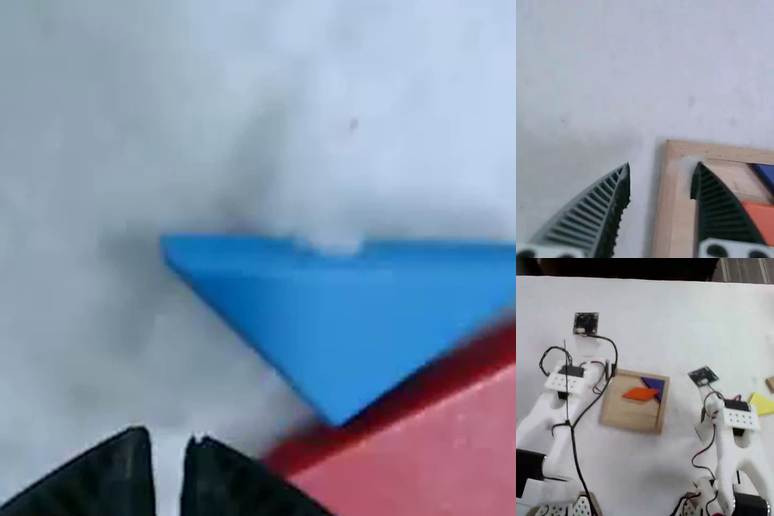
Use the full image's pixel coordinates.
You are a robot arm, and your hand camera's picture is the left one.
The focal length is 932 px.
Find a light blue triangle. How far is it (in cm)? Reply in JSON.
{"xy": [349, 307], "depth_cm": 11.5}
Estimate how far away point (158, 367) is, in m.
0.128
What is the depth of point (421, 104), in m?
0.115
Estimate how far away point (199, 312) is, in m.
0.125
